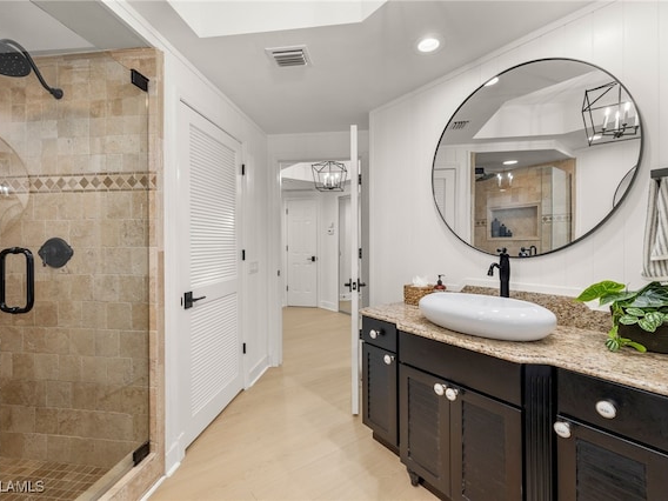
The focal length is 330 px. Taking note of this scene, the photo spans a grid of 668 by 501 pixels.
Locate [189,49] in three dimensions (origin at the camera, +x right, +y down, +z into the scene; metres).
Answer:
(-0.84, -1.17, 1.92)

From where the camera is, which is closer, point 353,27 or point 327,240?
point 353,27

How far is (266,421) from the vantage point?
2389mm

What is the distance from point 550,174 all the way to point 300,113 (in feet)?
6.60

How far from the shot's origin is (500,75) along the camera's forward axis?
1.84 m

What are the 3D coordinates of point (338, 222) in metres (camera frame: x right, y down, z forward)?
(0.09, -0.55, 6.45)

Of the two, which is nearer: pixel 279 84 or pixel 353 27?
pixel 353 27

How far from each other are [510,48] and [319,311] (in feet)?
16.7

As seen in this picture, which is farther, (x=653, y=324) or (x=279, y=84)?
(x=279, y=84)

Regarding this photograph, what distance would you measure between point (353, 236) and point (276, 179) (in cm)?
159

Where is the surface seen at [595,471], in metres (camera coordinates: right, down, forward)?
(0.86, 0.72, 1.05)

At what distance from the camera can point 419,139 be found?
92.2 inches

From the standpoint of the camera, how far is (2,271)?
1.57 m

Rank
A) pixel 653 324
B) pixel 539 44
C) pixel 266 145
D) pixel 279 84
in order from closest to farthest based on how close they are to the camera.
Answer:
1. pixel 653 324
2. pixel 539 44
3. pixel 279 84
4. pixel 266 145

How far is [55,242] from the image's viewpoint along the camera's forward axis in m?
1.86

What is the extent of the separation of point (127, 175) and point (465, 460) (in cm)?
223

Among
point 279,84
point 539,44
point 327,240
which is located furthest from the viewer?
point 327,240

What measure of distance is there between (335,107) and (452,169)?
118cm

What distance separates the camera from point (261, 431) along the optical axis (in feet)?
7.43

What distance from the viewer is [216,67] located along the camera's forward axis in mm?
2108

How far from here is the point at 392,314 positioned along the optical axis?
192 centimetres

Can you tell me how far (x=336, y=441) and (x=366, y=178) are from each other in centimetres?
250

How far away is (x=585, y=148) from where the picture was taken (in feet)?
5.05
